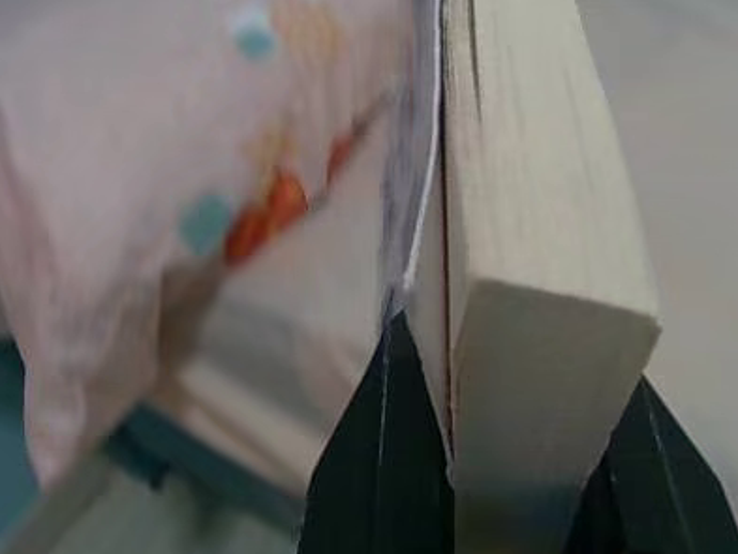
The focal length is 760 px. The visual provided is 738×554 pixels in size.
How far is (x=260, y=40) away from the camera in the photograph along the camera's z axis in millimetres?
456

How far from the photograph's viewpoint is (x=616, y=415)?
0.215ft

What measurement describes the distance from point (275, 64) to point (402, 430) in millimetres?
411

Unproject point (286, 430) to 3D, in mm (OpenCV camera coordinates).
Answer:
(-52, 98, 498)

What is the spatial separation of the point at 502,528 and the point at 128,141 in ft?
1.216

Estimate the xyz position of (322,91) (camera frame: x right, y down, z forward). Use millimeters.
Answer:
(-29, -117, 475)

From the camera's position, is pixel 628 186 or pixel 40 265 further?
pixel 40 265

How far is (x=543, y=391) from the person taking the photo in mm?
64

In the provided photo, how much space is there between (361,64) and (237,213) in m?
0.146

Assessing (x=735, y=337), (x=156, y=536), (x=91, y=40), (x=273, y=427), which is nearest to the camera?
(x=735, y=337)

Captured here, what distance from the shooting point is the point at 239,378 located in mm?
495

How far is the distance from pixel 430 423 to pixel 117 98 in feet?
1.257

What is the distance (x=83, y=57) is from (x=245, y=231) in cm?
13.2

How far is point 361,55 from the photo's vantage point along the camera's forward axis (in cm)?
50.3

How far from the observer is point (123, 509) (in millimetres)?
959

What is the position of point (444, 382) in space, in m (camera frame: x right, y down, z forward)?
(0.007, 0.010, 0.073)

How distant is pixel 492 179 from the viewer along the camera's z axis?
65mm

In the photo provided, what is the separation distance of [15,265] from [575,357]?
40.5 cm

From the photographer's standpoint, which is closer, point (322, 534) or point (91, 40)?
point (322, 534)

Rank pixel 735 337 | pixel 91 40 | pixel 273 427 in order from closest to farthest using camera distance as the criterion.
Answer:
pixel 735 337 → pixel 91 40 → pixel 273 427

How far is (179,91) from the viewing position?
426mm

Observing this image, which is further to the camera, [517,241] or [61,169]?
[61,169]

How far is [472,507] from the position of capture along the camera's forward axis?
74mm
